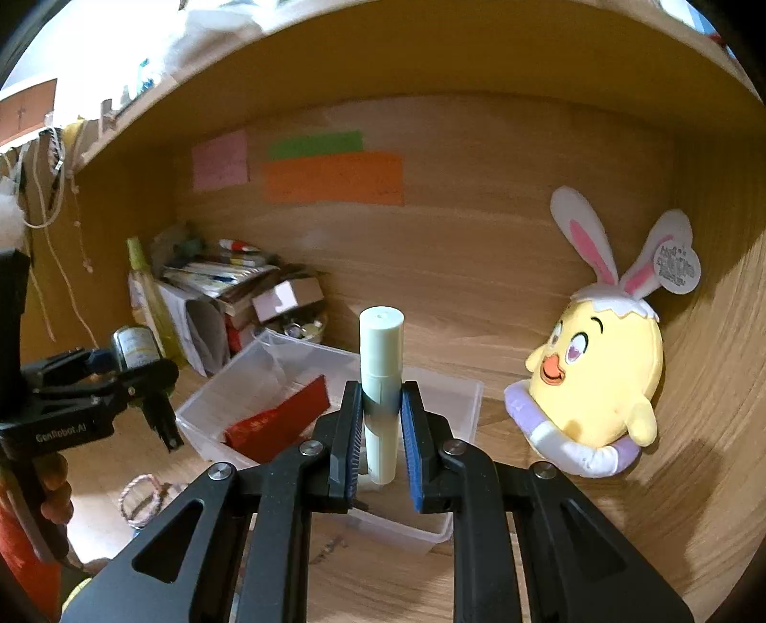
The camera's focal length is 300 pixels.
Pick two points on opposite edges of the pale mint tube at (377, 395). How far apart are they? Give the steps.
Real size: about 1.4 cm
Edges: (363, 395), (400, 395)
Size in pixels = 400 - 363 = 37 px
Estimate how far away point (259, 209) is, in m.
0.40
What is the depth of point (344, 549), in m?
0.19
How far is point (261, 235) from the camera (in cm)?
42.4
